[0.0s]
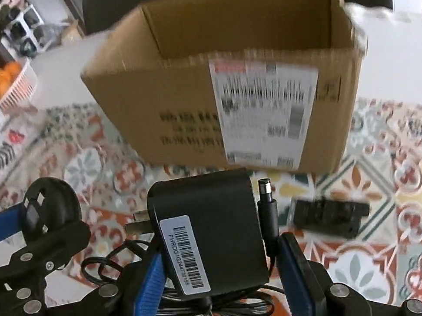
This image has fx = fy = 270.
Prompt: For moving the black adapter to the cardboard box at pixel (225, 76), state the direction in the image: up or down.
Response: up

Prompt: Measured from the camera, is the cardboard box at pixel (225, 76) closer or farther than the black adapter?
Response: farther

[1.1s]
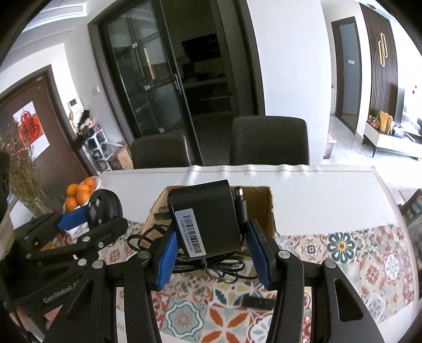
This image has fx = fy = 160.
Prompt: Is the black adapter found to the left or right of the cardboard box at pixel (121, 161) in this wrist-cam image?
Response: right

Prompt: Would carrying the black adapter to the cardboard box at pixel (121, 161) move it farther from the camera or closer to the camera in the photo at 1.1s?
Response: farther

